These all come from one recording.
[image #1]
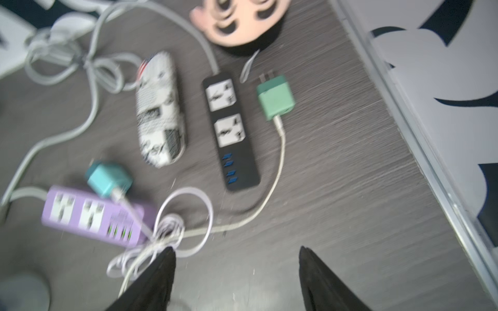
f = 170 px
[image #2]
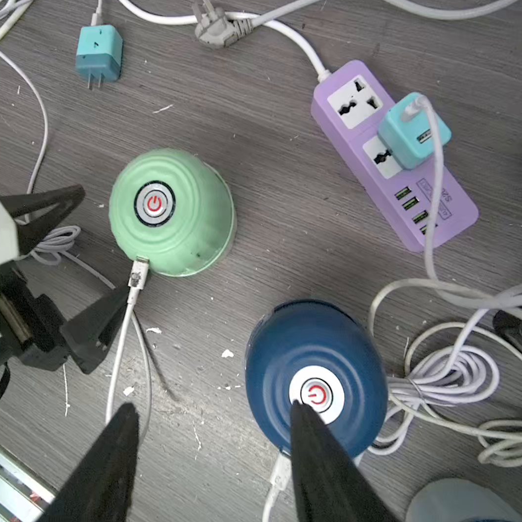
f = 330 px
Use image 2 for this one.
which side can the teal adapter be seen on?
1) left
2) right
2)
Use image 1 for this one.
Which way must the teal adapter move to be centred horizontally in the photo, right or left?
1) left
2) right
2)
